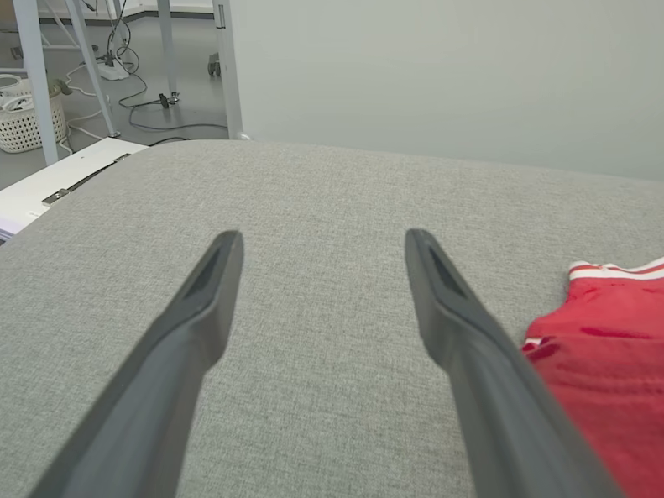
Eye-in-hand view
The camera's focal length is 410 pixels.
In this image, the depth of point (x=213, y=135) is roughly 1.29 m.
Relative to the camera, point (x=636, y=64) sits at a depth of 0.51 m.
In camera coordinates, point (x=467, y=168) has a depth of 0.40 m.
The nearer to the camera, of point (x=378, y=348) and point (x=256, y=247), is point (x=378, y=348).
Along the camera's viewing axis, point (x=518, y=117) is 0.59 m out.
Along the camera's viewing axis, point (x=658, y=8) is 0.47 m out.
